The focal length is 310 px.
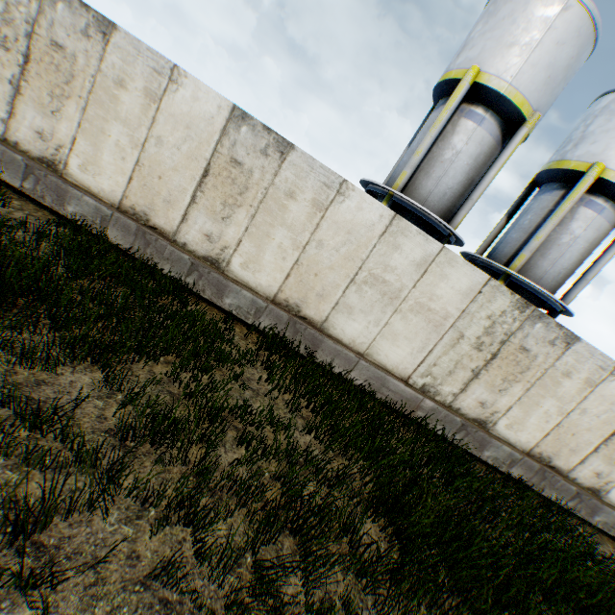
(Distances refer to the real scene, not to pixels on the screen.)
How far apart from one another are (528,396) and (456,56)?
1219cm

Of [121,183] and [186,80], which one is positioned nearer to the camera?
[186,80]

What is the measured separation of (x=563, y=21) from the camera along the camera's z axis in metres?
9.70

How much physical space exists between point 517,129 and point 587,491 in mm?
11564

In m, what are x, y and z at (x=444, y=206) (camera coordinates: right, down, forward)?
(5.32, -3.94, 11.95)

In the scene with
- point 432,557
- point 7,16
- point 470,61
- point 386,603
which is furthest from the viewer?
point 470,61

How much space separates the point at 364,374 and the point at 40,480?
19.1 feet

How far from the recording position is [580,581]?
516 centimetres

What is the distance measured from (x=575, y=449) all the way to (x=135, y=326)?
1010 centimetres

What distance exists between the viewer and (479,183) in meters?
11.5

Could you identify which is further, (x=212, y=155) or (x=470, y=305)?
(x=470, y=305)

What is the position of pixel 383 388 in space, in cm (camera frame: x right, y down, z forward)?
(180, 191, 725)

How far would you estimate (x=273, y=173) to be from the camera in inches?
238

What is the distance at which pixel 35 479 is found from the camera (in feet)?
8.25

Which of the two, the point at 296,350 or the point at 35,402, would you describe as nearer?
the point at 35,402

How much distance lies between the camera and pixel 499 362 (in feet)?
22.9

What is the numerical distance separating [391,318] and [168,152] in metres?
5.68

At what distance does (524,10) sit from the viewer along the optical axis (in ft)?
32.5

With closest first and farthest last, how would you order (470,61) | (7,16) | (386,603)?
(386,603) < (7,16) < (470,61)

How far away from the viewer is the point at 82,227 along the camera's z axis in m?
6.36

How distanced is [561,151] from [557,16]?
466 cm

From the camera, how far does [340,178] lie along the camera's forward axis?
601 cm

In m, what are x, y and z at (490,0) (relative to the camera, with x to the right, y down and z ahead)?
(6.63, -11.12, 11.14)
